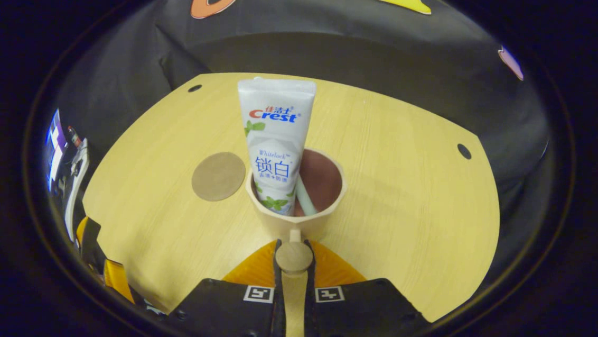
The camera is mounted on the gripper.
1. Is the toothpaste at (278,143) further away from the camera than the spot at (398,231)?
no
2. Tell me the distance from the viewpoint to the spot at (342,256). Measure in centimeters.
18.0cm
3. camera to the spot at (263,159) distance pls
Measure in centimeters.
10.4cm
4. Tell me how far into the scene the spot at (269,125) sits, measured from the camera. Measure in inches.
3.5in
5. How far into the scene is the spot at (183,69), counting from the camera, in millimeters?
518mm
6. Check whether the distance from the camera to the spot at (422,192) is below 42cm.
yes
